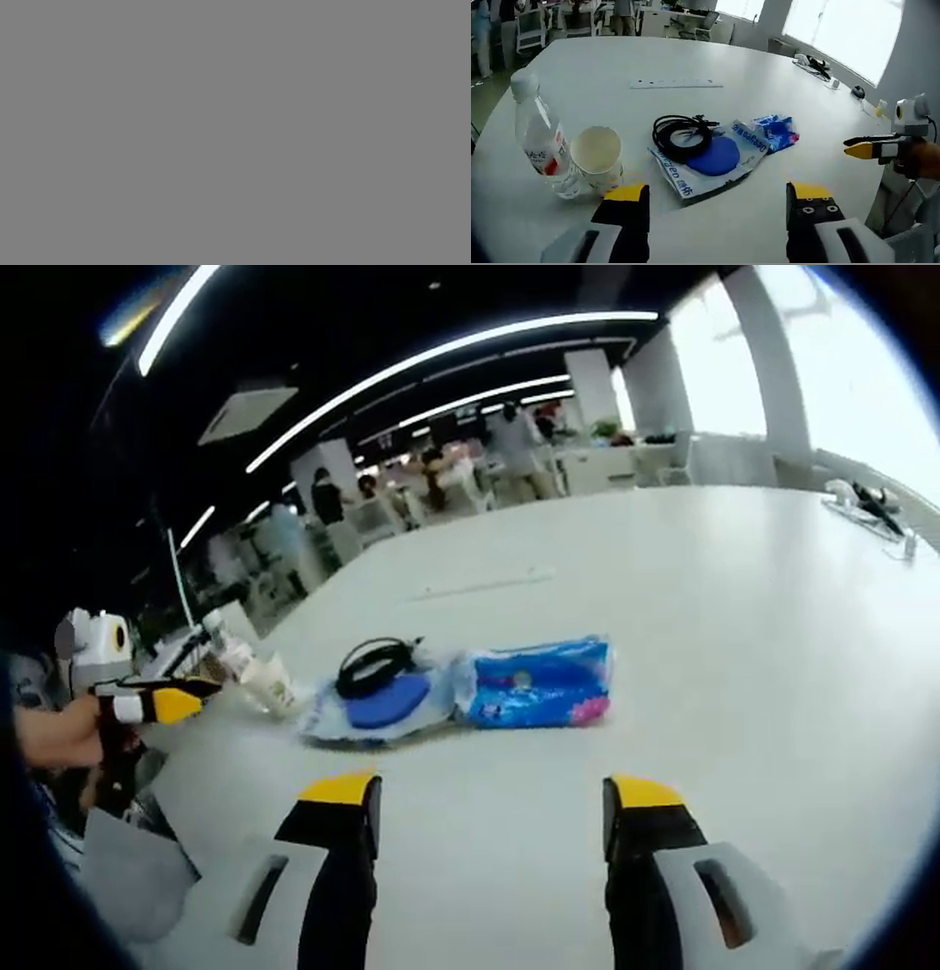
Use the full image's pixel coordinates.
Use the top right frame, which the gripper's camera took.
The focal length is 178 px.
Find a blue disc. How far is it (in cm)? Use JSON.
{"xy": [714, 157], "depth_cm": 29.7}
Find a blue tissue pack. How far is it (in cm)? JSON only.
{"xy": [777, 131], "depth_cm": 41.5}
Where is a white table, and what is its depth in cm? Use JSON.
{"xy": [720, 58], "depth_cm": 85.7}
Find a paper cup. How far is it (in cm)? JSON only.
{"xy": [599, 158], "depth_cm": 18.1}
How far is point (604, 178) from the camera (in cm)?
15.3
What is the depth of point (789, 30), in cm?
261.2
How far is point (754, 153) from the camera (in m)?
0.330
